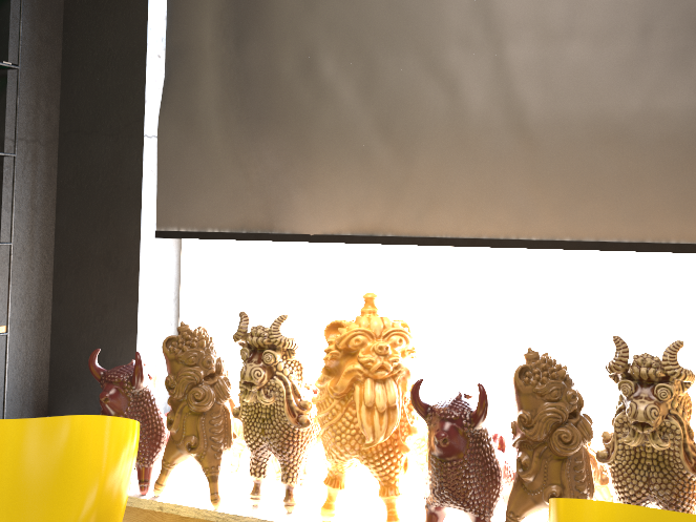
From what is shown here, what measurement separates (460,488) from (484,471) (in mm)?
79

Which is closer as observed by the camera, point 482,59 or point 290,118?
point 482,59

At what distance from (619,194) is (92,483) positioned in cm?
175

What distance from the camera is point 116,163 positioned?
3.71 meters

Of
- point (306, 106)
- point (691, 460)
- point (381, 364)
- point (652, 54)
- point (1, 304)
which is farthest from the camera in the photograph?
point (1, 304)

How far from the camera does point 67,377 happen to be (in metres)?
3.83

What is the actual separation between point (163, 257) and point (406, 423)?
1.58 metres

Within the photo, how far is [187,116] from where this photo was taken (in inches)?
140

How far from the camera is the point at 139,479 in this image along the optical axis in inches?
115

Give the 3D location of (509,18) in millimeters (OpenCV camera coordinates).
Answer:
(539, -806, 3033)

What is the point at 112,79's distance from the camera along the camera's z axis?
12.2 feet

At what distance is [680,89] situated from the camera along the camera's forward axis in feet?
9.23

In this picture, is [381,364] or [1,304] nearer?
[381,364]

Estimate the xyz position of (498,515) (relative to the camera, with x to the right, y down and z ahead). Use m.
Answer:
(0.44, 0.74, 2.80)

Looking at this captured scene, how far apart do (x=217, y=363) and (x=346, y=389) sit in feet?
1.63

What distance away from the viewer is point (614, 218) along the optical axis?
2.91 metres

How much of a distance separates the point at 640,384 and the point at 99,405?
2.27 meters

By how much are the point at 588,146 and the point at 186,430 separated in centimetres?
152

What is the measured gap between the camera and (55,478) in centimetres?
228

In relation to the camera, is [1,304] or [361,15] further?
[1,304]

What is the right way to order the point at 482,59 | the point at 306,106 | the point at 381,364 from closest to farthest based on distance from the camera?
1. the point at 381,364
2. the point at 482,59
3. the point at 306,106

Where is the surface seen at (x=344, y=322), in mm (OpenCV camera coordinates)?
(-9, 168, 2587)

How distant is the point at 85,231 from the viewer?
378 centimetres
